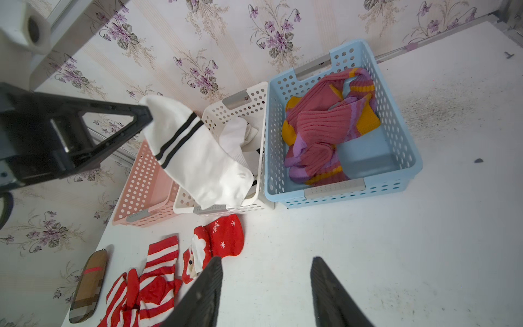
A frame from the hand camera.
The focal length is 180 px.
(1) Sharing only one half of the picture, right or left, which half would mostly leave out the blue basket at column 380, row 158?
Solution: left
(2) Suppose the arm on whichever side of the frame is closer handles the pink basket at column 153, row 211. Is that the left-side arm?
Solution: yes
